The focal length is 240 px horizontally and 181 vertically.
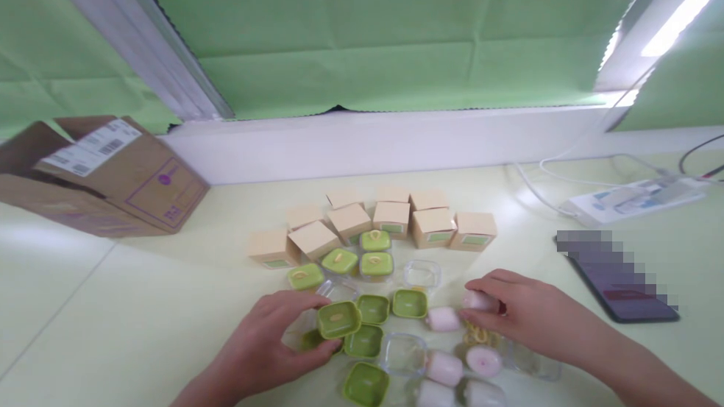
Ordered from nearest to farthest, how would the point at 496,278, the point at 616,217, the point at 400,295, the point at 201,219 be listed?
the point at 496,278 < the point at 400,295 < the point at 616,217 < the point at 201,219

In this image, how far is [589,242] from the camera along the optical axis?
324 millimetres

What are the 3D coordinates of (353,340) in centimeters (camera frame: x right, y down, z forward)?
(-1.1, 22.1, 27.4)

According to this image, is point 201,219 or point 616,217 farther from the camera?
point 201,219

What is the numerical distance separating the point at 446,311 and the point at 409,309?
5.1cm

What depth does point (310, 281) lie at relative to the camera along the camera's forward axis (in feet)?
1.001

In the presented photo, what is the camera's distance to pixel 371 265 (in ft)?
1.012

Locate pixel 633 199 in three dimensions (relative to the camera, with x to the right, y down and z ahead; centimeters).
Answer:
(42.4, -0.7, 35.1)

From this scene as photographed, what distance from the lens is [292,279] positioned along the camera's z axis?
0.306 m

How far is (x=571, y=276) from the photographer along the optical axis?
30.7cm

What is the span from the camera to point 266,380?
0.199 m

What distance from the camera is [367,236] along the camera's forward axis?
0.344m

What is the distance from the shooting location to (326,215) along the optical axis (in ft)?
1.196

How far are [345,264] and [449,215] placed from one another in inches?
6.88

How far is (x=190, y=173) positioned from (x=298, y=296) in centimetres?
42.1

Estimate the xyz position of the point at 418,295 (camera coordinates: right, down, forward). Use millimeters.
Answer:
(77, 167, 307)

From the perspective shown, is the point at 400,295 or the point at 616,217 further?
the point at 616,217

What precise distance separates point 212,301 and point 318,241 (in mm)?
229

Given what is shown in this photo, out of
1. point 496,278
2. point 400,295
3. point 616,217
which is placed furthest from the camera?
point 616,217

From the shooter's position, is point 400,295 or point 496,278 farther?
point 400,295

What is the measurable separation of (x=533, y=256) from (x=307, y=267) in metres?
0.335

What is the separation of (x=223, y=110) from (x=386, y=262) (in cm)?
49.9

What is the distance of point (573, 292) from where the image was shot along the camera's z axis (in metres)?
0.293
